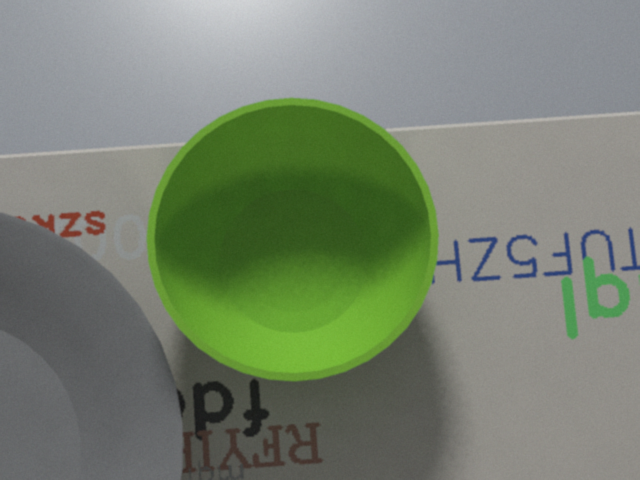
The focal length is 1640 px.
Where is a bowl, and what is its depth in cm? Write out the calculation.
Position in the image: (292, 239)
Edges: (191, 340), (393, 138)
Size in the image = √((393 - 191)² + (340 - 138)²) = 286 px
Physical size ≈ 11.0 cm
Distance = focal length · physical size / size in the image = 1640 · 11.0 / 286 = 63.1 cm
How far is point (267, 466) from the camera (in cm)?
64.6
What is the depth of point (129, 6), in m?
1.65
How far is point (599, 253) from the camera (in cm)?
66.8
